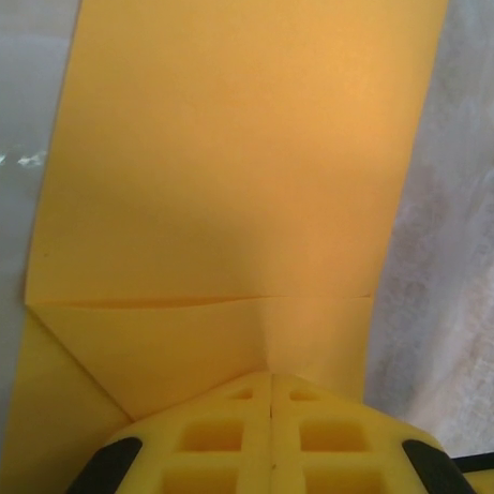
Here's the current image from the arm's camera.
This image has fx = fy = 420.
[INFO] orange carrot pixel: not in view
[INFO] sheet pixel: (x=243, y=152)
